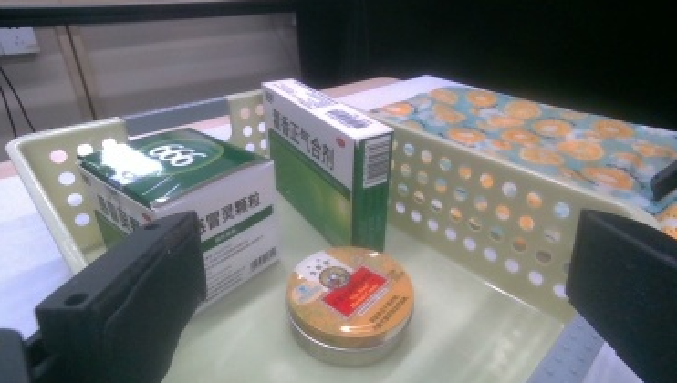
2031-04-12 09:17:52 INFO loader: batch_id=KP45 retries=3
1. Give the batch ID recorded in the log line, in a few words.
KP45
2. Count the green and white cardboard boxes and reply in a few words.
Two boxes
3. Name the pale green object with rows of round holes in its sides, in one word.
Basket
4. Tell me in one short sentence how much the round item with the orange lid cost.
I can't tell what it cost from the photo.
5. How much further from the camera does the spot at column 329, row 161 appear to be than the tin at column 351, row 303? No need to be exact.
by 2 inches
